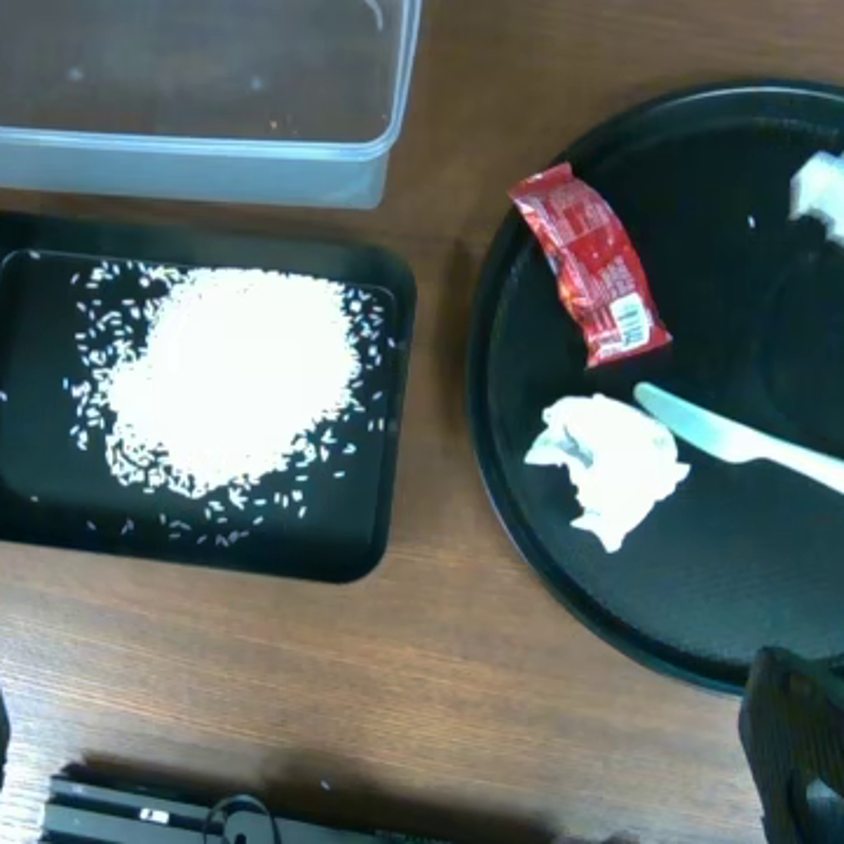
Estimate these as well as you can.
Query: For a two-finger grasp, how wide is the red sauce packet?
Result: 45 mm
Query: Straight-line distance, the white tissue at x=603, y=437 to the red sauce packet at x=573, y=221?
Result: 123 mm
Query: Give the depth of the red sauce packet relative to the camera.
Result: 431 mm
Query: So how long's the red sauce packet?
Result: 117 mm
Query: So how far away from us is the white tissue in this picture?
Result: 426 mm
